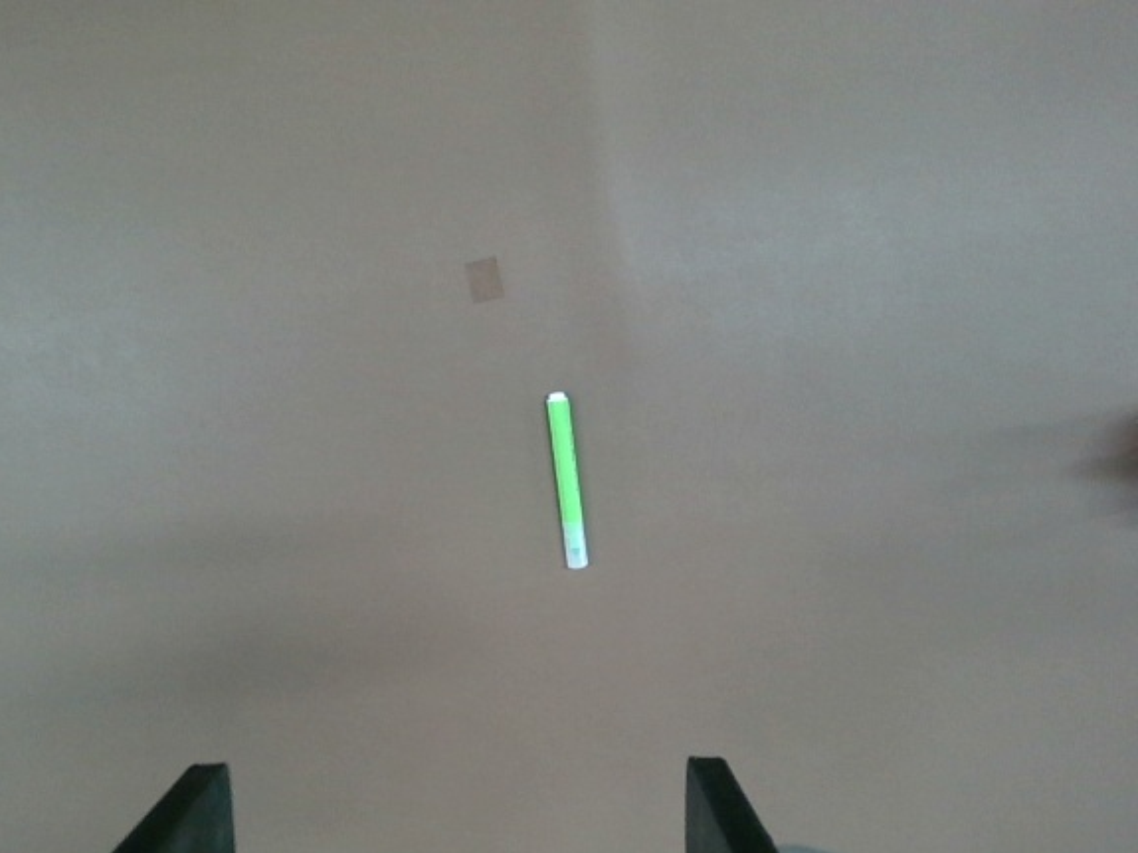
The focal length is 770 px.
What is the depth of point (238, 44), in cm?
53.7
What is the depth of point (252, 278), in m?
0.559
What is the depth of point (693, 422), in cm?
57.6
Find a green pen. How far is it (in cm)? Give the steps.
Pixel: (559, 406)
Edges: (557, 392), (578, 569)
Size in pixels = sqrt((578 - 557)^2 + (569 - 392)^2) = 178 px
Real size ≈ 13.5 cm
Depth = focal length * real size / size in pixels = 770 * 13.5 / 178 = 58.4 cm
